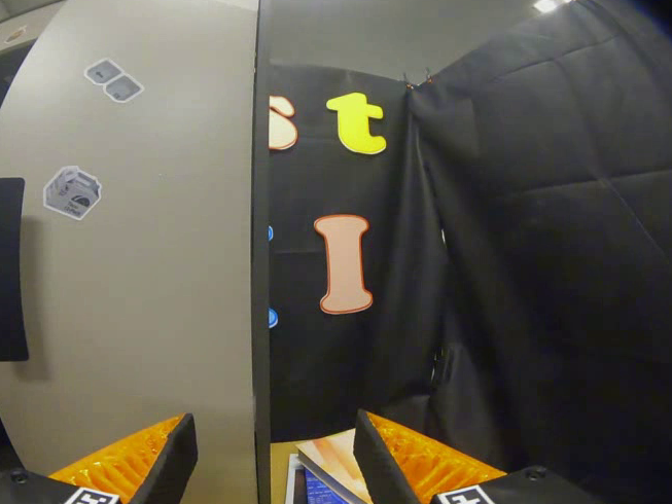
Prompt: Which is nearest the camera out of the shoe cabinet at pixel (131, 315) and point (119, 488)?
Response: point (119, 488)

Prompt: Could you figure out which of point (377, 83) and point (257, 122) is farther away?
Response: point (377, 83)

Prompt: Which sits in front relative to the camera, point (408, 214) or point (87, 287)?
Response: point (87, 287)

